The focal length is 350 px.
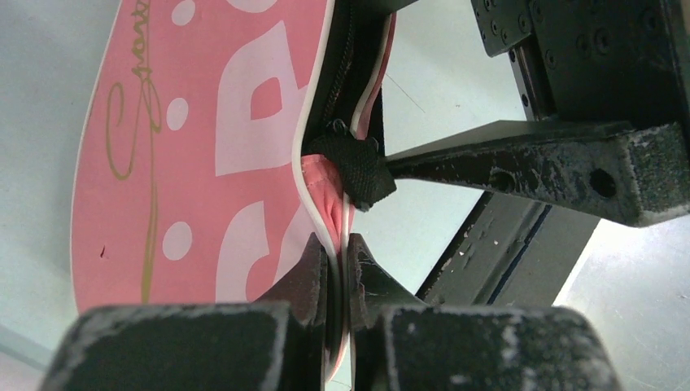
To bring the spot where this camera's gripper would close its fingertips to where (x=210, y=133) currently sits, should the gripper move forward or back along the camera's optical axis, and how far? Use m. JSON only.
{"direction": "forward", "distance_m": 0.046}

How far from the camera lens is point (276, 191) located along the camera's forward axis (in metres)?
0.168

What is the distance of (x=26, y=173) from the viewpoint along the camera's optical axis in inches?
9.62

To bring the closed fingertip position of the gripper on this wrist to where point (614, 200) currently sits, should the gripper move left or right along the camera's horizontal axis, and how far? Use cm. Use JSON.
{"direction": "right", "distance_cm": 6.6}

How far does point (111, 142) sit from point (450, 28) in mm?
303

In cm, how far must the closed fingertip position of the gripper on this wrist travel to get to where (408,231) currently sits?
17.6

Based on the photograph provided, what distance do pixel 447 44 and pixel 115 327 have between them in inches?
14.15

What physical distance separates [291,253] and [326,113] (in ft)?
0.210

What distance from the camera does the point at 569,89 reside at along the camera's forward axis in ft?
0.343

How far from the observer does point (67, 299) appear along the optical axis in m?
0.247

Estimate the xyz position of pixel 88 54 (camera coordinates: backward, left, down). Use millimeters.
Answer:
(-257, 193, -105)

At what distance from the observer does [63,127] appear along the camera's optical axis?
25.1cm

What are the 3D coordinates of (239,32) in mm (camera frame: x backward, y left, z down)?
(-197, 61, -93)

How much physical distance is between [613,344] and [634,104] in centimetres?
39.5

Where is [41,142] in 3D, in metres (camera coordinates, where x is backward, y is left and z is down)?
(-0.247, 0.219, -0.038)

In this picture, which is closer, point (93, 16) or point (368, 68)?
point (368, 68)

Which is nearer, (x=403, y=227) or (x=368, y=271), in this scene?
(x=368, y=271)

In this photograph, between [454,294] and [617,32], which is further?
[454,294]

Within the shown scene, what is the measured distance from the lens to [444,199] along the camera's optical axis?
325 mm

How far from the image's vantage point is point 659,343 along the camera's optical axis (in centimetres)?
38.2

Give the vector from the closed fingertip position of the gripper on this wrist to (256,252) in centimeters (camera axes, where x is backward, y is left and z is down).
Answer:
(-1.7, 4.1, 0.9)

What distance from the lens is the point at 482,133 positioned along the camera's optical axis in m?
0.131

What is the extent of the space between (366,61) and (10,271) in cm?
28.1

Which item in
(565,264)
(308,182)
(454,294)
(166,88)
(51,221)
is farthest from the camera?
(565,264)

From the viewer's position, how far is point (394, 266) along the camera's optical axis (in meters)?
0.310

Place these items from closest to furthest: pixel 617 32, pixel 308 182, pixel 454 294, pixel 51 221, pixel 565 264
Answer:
pixel 617 32 → pixel 308 182 → pixel 51 221 → pixel 454 294 → pixel 565 264

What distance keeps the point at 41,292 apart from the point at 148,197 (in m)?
0.122
